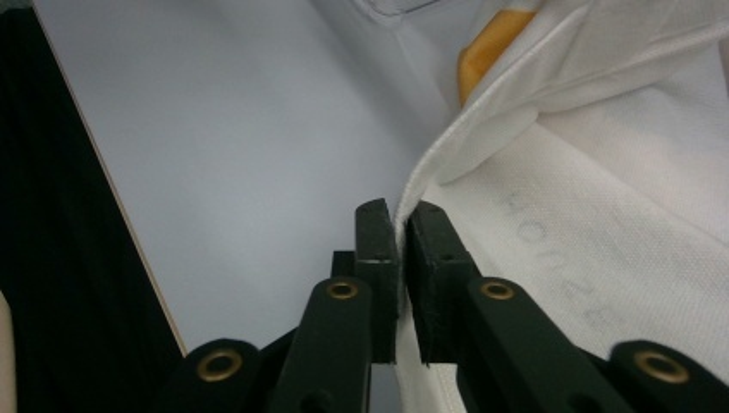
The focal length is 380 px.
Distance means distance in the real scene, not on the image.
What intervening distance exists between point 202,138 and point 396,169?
75mm

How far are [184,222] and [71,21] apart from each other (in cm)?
10.7

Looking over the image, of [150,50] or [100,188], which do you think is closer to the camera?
[100,188]

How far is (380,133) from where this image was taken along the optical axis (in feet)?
0.492

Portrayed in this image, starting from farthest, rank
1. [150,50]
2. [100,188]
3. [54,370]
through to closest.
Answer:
1. [150,50]
2. [100,188]
3. [54,370]

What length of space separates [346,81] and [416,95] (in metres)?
0.031

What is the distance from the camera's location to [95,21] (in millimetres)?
157

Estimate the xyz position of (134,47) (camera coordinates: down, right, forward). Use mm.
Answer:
(-66, -95, 154)

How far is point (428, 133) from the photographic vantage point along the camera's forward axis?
15.2 centimetres

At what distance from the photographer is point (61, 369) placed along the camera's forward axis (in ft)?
0.364

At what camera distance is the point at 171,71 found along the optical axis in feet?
0.496

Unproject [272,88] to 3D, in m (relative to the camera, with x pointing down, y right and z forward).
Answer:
(-0.048, -0.037, 0.153)

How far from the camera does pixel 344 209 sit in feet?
0.446

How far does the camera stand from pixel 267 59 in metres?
0.159

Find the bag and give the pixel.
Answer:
(587,233)

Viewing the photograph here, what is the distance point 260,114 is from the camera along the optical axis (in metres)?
0.148

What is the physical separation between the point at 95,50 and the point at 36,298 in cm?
9.9

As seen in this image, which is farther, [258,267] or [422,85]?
[422,85]
